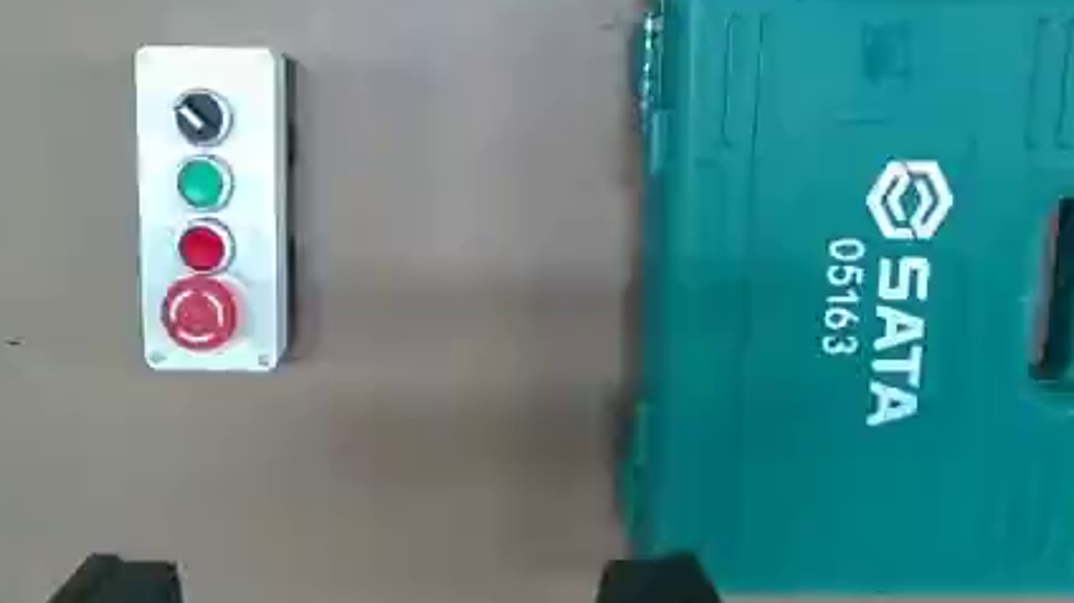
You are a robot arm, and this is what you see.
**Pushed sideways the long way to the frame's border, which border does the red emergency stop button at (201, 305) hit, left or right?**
right

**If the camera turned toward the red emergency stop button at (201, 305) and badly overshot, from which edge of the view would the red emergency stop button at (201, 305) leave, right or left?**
right

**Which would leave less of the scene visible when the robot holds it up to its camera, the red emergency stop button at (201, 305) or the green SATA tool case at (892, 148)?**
the green SATA tool case

